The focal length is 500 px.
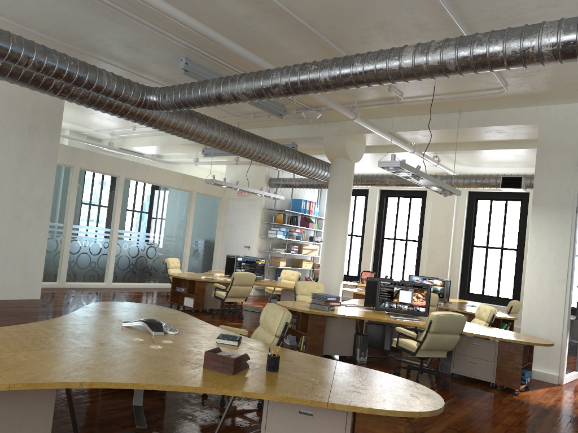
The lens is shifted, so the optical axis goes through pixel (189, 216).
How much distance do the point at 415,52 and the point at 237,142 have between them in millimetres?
4930

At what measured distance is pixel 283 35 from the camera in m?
6.68

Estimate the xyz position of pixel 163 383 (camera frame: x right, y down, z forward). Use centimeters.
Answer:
(-15, 101, 301)

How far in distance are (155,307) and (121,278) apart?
26.3 feet

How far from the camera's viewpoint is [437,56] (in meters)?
4.54

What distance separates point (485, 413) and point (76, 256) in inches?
373

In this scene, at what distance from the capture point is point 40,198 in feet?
33.3

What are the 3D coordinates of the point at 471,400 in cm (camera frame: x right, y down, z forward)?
(351, 229, 623)

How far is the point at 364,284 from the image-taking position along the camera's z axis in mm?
15659

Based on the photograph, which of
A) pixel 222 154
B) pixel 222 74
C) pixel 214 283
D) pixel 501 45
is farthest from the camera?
pixel 222 154

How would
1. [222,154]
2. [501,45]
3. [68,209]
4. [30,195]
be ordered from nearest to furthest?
[501,45], [30,195], [68,209], [222,154]

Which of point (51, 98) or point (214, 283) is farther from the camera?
point (214, 283)

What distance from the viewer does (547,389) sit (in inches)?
289

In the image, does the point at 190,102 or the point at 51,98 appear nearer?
the point at 190,102

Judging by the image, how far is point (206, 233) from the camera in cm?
1637

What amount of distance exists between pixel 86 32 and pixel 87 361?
5.51 metres

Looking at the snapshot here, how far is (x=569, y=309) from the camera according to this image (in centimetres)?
779

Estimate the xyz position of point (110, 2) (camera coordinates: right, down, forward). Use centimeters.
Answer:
(-97, -266, 621)

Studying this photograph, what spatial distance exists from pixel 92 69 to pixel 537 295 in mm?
7704

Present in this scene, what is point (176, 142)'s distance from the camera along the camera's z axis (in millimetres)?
14037

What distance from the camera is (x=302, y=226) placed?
1703cm

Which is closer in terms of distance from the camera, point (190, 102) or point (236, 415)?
point (236, 415)

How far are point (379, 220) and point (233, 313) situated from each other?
26.9ft
